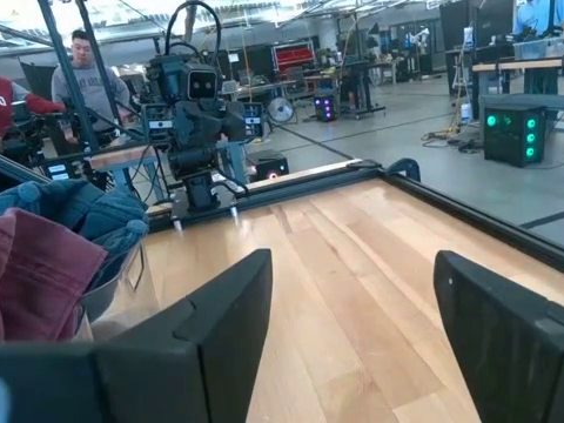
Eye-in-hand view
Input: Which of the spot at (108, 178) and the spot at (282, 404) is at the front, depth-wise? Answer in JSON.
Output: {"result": "spot at (282, 404)"}
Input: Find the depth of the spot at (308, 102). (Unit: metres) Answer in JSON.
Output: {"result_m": 6.08}
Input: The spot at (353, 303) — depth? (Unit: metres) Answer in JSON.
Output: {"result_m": 0.42}
